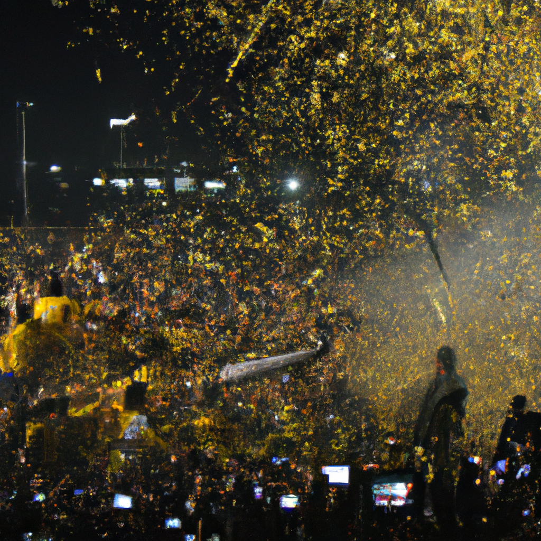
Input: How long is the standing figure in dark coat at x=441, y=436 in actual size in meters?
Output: 1.63 m
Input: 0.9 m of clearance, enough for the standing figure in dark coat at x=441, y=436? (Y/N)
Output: Y
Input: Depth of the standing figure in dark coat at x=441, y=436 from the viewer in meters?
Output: 4.46 m
